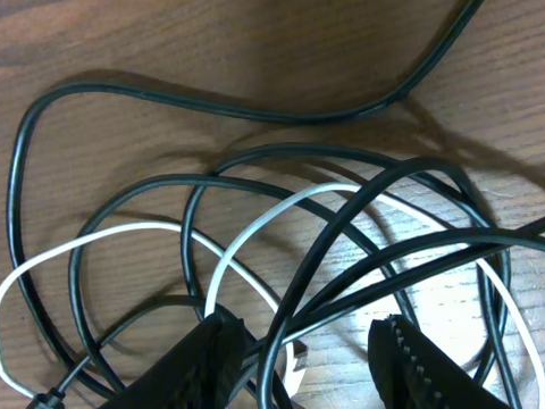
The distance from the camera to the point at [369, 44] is 13.2cm.
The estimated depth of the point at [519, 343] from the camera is 14.8cm.
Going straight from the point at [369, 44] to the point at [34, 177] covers 16.0cm.
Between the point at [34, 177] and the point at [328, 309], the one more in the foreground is the point at [328, 309].
